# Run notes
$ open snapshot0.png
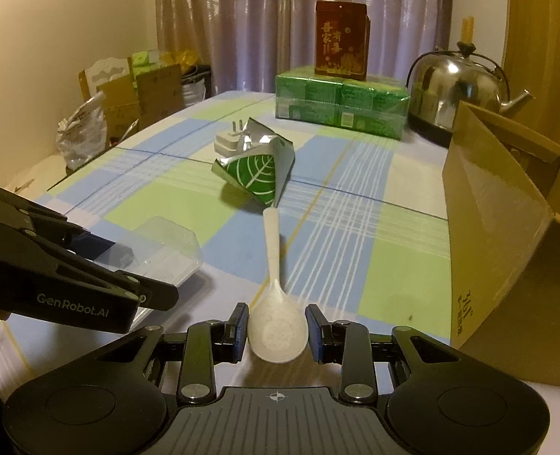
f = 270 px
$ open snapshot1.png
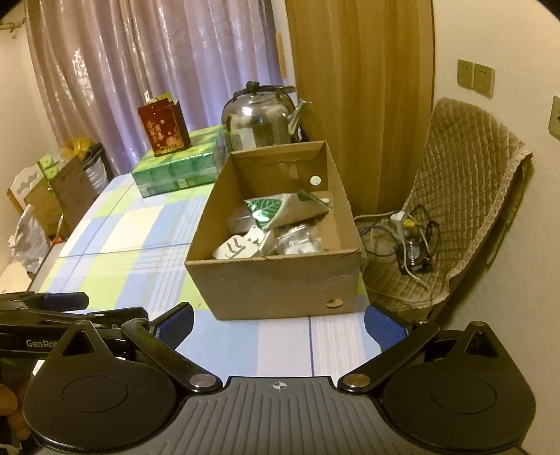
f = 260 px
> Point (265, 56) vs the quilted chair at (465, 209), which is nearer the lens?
The quilted chair at (465, 209).
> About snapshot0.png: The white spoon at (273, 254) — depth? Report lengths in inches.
Approximately 8 in.
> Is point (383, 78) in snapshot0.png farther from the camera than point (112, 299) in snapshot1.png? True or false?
True.
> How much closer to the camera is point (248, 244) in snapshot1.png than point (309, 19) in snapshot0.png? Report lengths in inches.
32 in.
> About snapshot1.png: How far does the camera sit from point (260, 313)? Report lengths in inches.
Approximately 14 in.
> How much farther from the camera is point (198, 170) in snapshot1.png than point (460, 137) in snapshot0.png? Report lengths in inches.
15 in.
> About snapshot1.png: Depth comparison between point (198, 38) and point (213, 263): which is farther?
Point (198, 38).
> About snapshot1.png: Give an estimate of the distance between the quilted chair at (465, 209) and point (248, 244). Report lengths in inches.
Approximately 24 in.
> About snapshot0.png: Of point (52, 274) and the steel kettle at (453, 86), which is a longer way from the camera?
The steel kettle at (453, 86).
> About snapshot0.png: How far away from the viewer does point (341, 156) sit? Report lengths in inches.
Approximately 16 in.
